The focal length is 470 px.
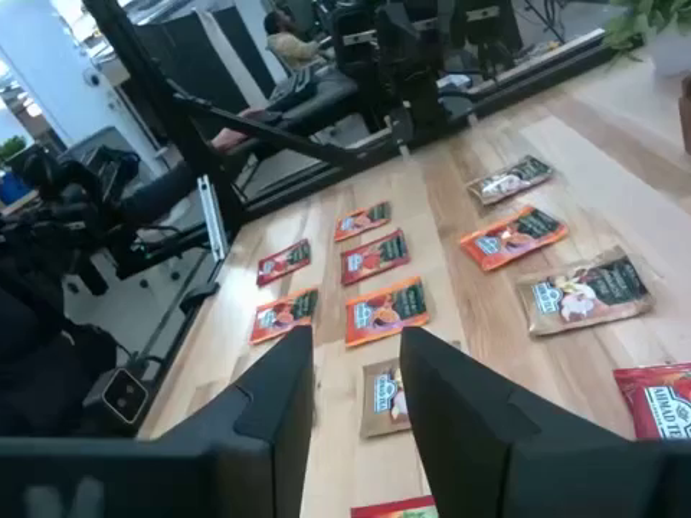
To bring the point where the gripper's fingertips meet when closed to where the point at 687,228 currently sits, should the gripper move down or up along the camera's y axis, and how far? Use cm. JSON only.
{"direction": "up", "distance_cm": 4.1}

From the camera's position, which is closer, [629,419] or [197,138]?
[629,419]

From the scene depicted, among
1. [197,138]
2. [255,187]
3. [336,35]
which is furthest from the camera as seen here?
[255,187]

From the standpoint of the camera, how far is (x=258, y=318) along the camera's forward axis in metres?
0.507

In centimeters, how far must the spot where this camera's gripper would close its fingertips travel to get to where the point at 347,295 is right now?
36.1

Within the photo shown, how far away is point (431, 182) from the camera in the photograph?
60.1 cm

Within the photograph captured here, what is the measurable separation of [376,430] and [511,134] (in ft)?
1.467

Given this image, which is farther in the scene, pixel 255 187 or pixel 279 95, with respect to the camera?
pixel 279 95

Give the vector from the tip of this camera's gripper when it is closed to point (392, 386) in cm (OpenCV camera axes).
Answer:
(3.0, 7.1, 22.4)

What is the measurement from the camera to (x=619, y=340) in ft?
0.960

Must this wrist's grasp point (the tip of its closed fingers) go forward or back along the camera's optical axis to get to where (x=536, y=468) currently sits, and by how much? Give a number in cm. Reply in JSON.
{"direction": "back", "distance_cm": 5.4}

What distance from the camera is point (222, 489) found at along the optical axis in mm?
37

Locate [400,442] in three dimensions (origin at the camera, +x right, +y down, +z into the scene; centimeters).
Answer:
(3.5, 11.6, 29.8)

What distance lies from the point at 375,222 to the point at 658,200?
0.946 feet

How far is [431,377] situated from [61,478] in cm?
6.3

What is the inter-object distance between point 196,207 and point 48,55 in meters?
3.433

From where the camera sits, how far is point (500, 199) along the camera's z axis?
48.8cm

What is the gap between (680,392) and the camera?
25.0cm

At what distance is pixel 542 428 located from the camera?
63 millimetres

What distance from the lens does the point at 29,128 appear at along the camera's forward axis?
3582 millimetres

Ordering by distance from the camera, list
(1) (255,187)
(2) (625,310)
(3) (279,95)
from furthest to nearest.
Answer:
(3) (279,95)
(1) (255,187)
(2) (625,310)

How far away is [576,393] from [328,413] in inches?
6.52

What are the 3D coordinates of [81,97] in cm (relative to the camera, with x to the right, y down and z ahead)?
(-202.7, -124.4, 343.5)

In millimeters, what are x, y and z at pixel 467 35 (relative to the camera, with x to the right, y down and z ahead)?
(133, -247, 524)

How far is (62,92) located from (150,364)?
3692 millimetres

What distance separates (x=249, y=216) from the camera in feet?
2.649

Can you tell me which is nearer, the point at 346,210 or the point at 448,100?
the point at 346,210
